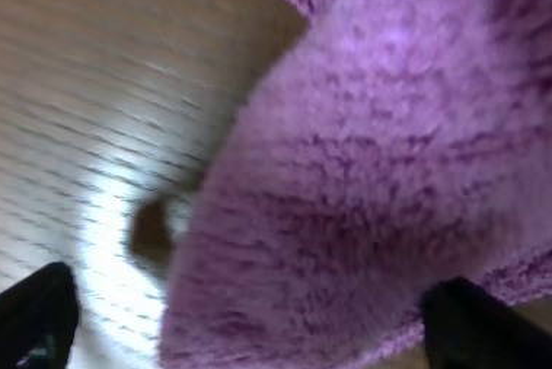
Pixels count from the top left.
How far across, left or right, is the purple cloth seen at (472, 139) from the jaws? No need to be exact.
Right by 4 cm
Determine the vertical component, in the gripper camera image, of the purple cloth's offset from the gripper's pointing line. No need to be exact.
Up by 4 cm
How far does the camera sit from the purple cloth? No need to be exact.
7 cm
